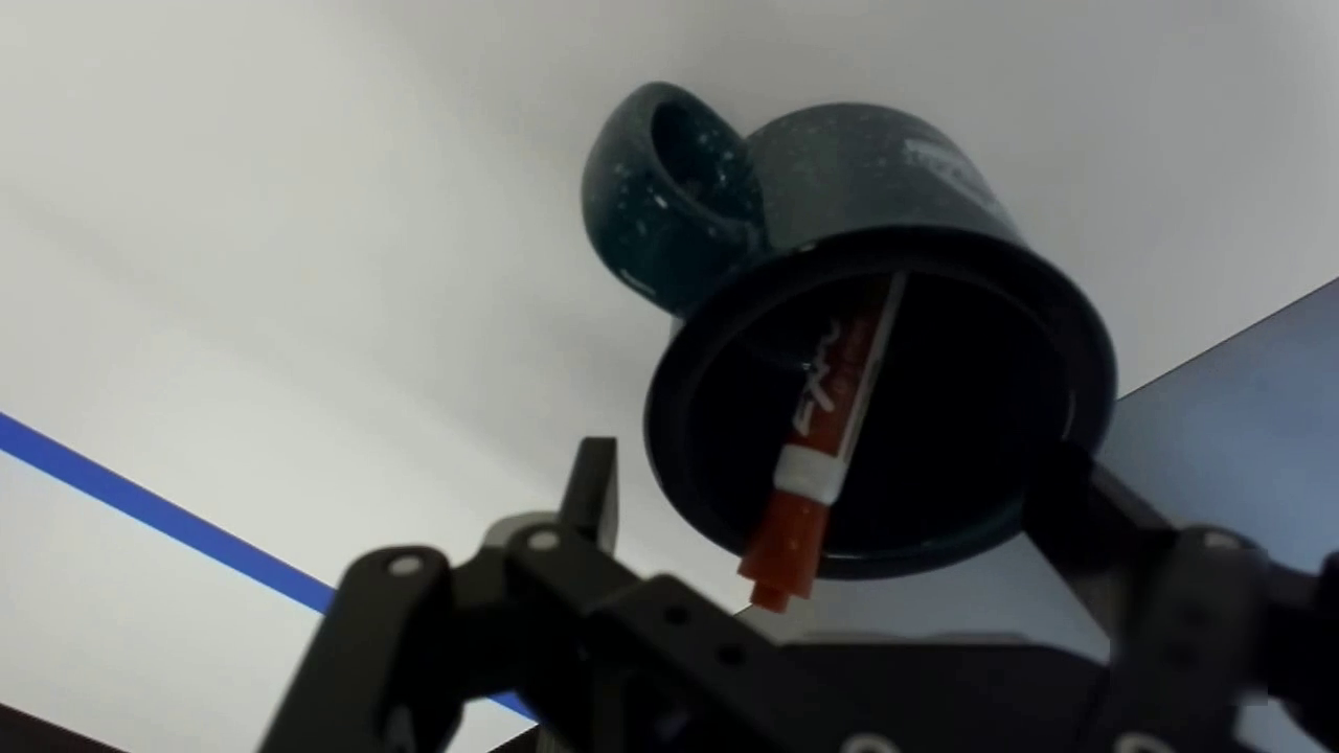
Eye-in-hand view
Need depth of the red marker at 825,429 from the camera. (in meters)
I'd estimate 0.196 m.
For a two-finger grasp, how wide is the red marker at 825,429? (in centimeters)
About 1.6 cm, judging by the image.
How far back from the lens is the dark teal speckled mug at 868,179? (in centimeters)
17.4 cm or so.
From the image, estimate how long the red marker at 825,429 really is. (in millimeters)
It's 80 mm long.
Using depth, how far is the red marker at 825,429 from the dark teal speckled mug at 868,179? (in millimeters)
It comes to 62 mm.
